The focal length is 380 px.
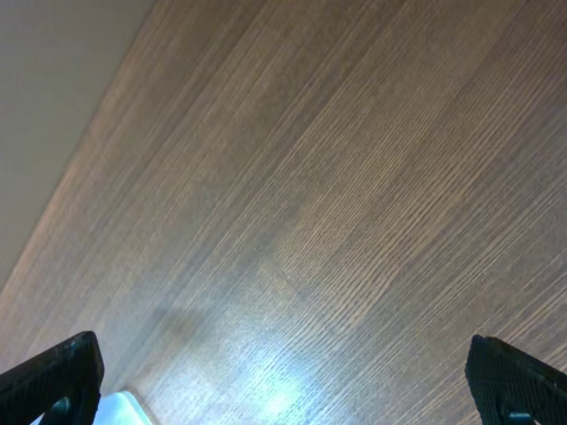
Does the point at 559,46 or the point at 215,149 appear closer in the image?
the point at 559,46

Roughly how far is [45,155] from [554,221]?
1.700 ft

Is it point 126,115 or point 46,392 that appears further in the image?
point 126,115

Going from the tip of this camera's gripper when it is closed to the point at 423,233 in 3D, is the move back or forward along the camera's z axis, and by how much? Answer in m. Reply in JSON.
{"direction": "forward", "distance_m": 0.196}

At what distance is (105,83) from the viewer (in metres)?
0.454

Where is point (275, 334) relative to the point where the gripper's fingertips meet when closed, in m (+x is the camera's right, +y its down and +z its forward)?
(-0.009, 0.074, 0.245)

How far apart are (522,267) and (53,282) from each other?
0.501 metres

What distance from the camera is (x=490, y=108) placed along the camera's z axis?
0.904 ft

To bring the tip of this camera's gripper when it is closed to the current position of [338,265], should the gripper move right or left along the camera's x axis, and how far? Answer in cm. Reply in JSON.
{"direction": "right", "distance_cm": 4.3}

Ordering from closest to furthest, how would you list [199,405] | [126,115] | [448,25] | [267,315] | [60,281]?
[448,25] → [267,315] → [199,405] → [126,115] → [60,281]

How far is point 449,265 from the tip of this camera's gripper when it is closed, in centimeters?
22.2

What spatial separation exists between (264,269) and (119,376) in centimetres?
21.5

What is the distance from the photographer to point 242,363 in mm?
353

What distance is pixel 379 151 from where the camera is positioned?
1.016ft

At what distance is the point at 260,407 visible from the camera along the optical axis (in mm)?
342

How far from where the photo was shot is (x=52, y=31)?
1.288 feet

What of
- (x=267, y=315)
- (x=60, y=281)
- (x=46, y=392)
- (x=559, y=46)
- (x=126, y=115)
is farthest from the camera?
(x=60, y=281)

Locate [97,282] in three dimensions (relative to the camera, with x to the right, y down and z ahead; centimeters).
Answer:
(-21.3, 8.1, 44.3)

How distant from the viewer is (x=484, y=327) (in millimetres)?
269

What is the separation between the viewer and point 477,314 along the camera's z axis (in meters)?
0.271

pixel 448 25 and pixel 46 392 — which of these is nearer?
pixel 46 392

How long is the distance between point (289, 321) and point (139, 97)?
0.296 metres

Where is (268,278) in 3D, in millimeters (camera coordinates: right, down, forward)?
(-13, 59, 347)

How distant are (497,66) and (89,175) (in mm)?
436

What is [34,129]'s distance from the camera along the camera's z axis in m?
0.437

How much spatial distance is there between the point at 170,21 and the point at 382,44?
9.47 inches

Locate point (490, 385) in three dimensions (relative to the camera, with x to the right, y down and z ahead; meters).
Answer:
(0.047, 0.039, 0.085)
